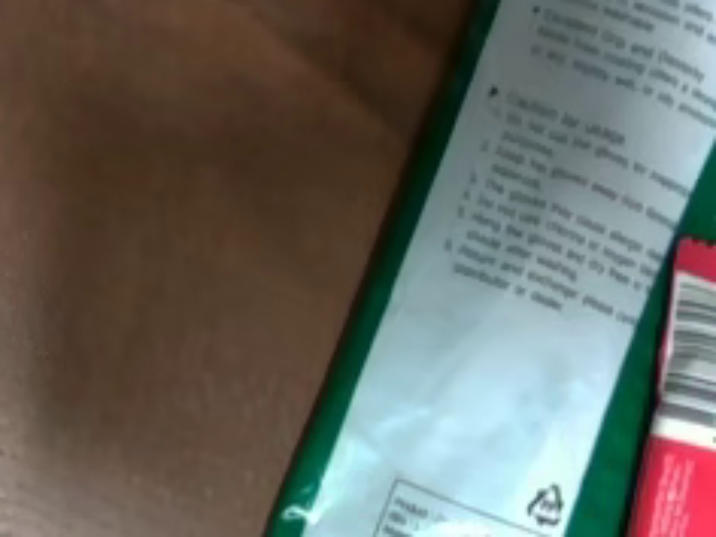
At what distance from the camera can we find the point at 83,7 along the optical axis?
0.195m

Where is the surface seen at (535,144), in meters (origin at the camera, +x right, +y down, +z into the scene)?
(0.034, -0.024, 0.200)

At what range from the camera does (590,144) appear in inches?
7.93

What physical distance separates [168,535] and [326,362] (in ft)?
0.156

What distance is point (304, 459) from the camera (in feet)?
0.644

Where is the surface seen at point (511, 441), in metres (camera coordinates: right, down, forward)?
(0.029, 0.034, 0.194)

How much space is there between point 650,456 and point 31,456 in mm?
122

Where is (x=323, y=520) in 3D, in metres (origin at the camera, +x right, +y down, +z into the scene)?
(-0.007, 0.050, 0.192)

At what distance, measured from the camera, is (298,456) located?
19.9cm

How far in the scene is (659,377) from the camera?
0.652 feet

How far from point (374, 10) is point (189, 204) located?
5.6cm

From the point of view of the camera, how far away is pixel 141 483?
0.192 m

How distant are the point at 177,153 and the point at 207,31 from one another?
2.5cm

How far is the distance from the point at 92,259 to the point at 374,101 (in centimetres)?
6.6

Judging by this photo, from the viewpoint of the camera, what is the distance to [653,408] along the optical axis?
0.650ft

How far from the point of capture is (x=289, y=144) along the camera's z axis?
0.203 metres

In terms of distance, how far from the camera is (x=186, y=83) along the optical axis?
0.199m

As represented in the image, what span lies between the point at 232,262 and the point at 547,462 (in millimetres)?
74
